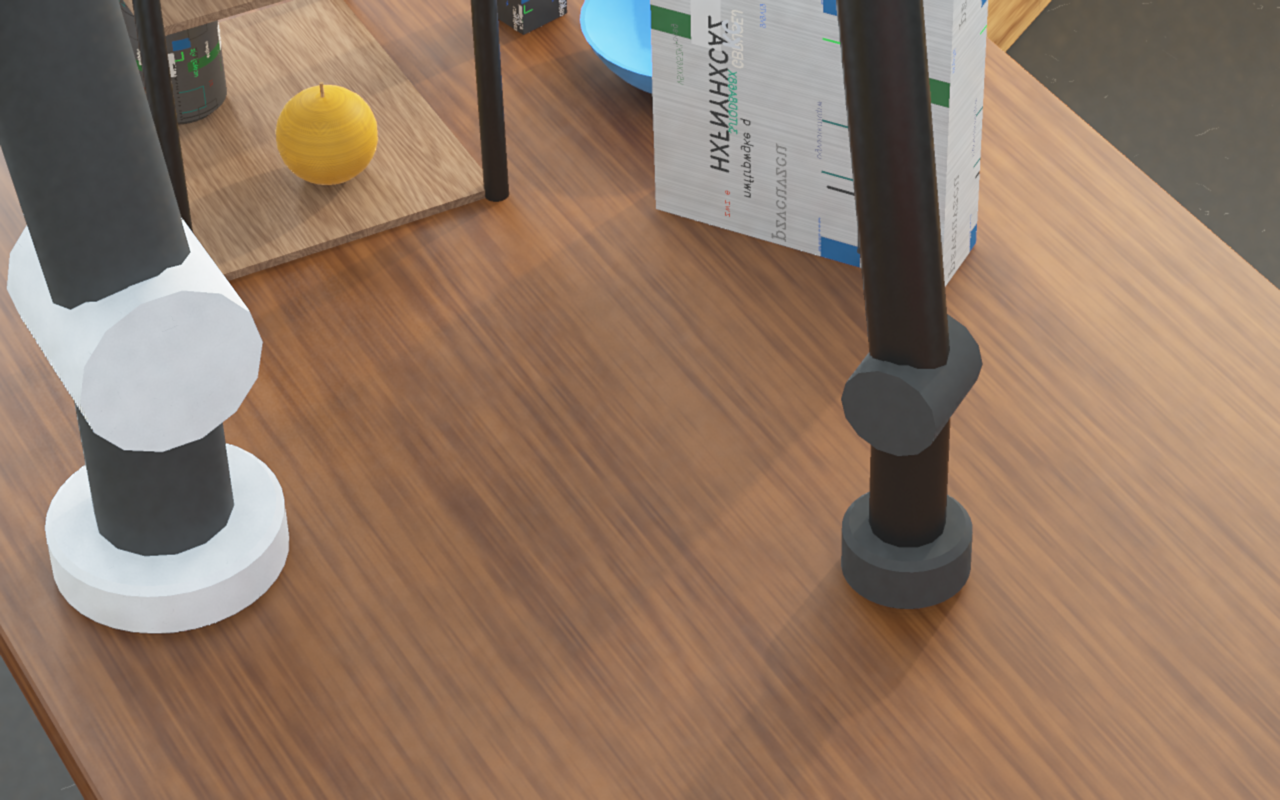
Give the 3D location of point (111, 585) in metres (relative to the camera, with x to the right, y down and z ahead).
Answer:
(-0.283, 0.099, 1.775)

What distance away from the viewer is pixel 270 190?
2090 millimetres

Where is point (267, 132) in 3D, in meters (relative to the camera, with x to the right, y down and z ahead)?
(-0.240, -0.173, 2.139)

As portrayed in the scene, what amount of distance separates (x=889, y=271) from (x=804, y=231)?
36.4cm

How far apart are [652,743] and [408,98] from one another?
1.972ft

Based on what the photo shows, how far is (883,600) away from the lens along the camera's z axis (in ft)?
5.865

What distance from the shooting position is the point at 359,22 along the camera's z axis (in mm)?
2234

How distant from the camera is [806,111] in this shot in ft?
6.457

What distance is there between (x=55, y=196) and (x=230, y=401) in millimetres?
158

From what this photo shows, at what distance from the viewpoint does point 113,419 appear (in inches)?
66.65

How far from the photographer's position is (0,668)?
292.0 centimetres

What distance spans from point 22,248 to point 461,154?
444 millimetres

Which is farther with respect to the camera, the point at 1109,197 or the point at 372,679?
the point at 1109,197

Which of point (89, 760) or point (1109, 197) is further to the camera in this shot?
point (1109, 197)

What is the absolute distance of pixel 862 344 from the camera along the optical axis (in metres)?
1.967

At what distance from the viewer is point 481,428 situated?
191.7 centimetres

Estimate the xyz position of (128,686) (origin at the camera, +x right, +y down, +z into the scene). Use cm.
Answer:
(-27.2, 15.2, 176.4)

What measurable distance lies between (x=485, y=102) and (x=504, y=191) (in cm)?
7.0

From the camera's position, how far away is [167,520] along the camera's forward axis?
1.774m

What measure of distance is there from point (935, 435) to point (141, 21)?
52.5 centimetres
